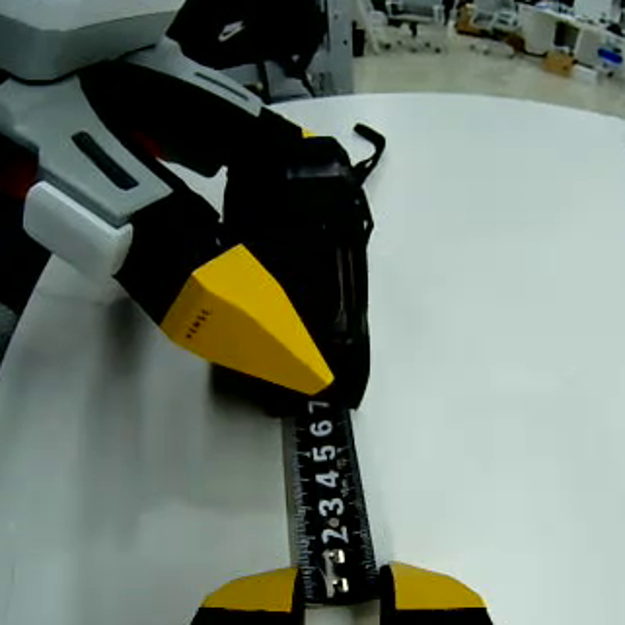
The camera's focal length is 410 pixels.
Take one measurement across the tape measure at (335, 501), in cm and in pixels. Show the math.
Actual size ≈ 2.3 cm
Opposite edges: (294, 509), (363, 496)
Apparent size = √((363 − 294)² + (509 − 496)²) = 70 px
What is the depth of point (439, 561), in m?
0.13
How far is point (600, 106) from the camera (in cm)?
215.3
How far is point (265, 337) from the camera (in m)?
0.11
